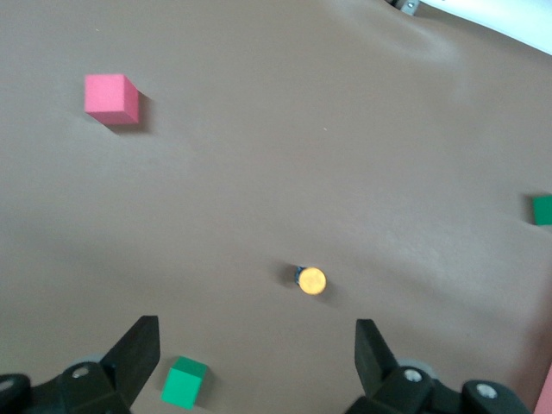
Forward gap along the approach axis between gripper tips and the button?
The forward offset of the button from the gripper's fingertips along the gripper's axis is 0.315 m.

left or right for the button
The lateral correction needed for the button is to the right.

